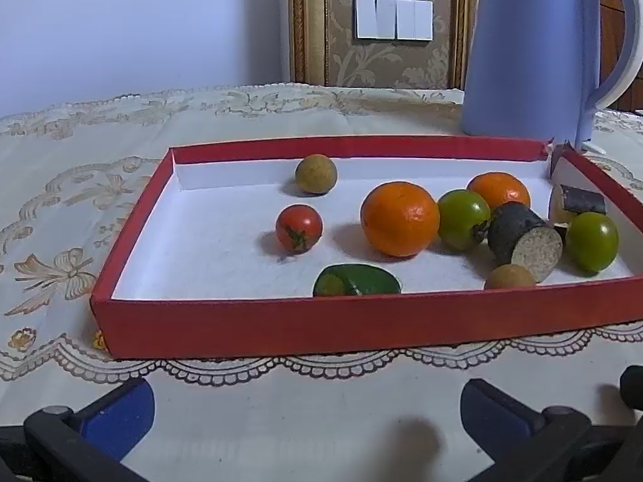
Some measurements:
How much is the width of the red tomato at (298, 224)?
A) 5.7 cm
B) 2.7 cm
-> B)
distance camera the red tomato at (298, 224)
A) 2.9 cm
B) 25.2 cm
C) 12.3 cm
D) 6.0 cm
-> B)
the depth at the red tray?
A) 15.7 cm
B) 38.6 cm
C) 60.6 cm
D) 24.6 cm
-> D)
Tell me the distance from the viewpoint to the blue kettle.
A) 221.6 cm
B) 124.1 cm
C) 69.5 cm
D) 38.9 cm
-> D)
